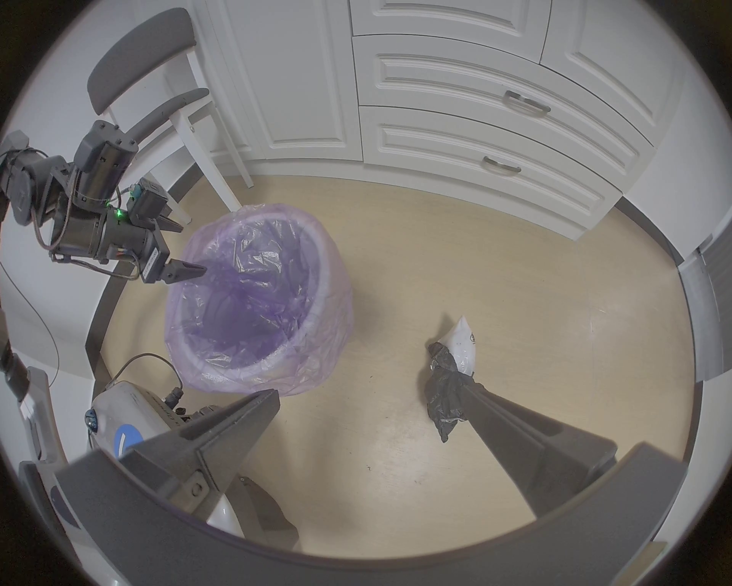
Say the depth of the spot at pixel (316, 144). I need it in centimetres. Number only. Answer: 53.5
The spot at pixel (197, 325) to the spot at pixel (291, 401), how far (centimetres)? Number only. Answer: 24.9
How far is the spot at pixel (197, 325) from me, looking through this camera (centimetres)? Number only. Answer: 21.9
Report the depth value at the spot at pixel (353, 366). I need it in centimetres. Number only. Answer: 39.7
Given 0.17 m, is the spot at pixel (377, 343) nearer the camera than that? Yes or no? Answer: no
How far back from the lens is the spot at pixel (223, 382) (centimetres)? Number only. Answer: 16.6
